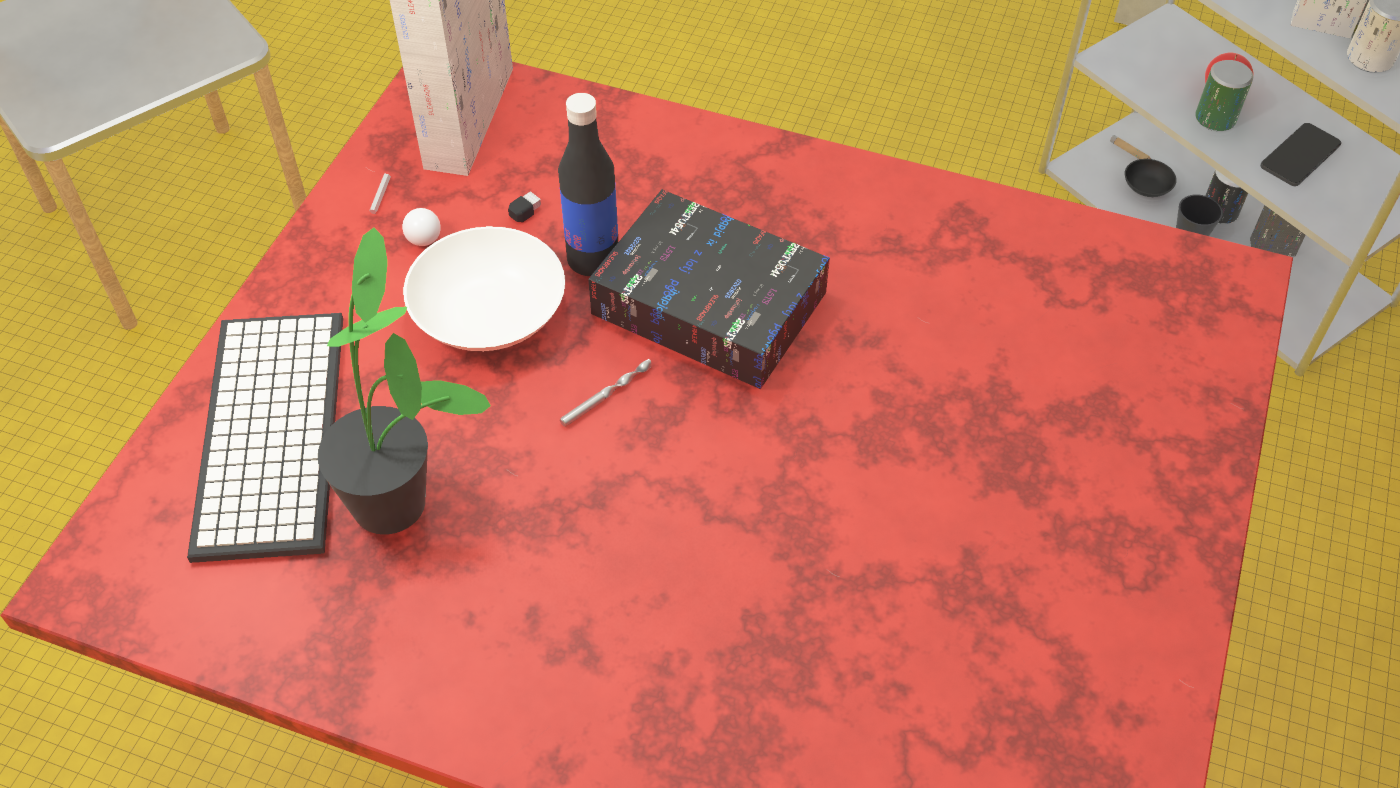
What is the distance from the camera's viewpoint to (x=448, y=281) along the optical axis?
1652 millimetres

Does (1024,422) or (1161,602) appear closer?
(1161,602)

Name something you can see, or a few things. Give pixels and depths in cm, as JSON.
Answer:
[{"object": "bowl", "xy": [484, 288], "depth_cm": 165.8}, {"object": "ball", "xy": [421, 227], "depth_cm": 166.9}]

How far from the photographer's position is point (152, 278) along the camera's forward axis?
112.78 inches

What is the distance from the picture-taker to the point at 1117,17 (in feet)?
10.894

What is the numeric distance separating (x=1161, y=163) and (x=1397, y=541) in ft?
2.960

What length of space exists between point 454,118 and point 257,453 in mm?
454

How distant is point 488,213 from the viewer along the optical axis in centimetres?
173.3

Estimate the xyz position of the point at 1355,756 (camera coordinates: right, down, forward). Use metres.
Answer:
(1.007, 0.557, 2.282)

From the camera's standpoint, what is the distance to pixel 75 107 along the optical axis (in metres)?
2.482

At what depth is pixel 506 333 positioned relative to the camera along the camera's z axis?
63.70 inches

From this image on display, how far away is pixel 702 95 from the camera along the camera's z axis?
3185 millimetres

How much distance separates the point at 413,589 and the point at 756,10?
2235 mm

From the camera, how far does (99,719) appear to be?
231.2 cm

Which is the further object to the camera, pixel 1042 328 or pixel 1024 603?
pixel 1042 328

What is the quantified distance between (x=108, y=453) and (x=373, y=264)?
1.590 meters

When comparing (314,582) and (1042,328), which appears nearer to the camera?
(314,582)

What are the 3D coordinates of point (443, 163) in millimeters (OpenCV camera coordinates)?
(-304, -273, 1761)
